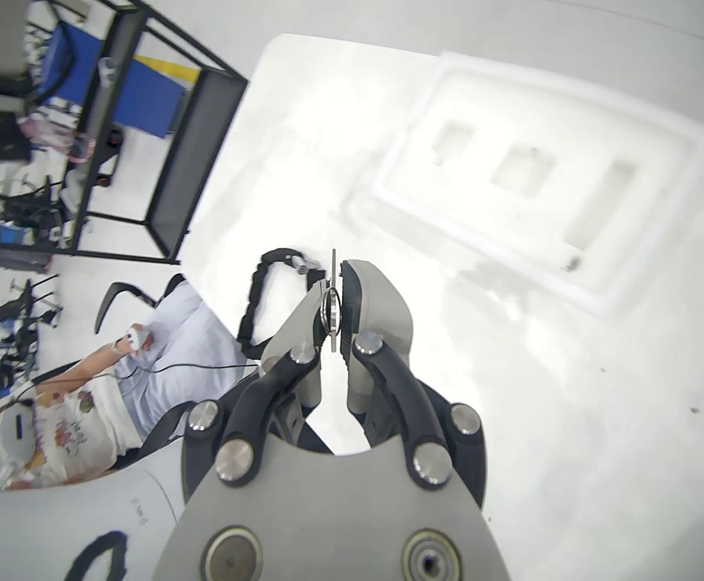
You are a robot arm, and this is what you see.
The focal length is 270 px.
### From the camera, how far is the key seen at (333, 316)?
That's 4.5 inches.

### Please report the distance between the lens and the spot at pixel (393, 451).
The camera is 2.4 inches from the spot at pixel (393, 451).

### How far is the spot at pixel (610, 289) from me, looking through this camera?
About 9.6 inches from the camera.

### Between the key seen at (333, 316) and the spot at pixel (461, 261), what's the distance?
Roughly 11.2 inches in a straight line.

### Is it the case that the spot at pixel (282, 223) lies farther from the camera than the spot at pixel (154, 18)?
nope

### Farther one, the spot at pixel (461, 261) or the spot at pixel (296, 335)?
The spot at pixel (461, 261) is the more distant one.

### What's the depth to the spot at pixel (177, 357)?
The spot at pixel (177, 357) sits about 29.6 inches away.

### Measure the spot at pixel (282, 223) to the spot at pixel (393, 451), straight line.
I'd say 19.3 inches.

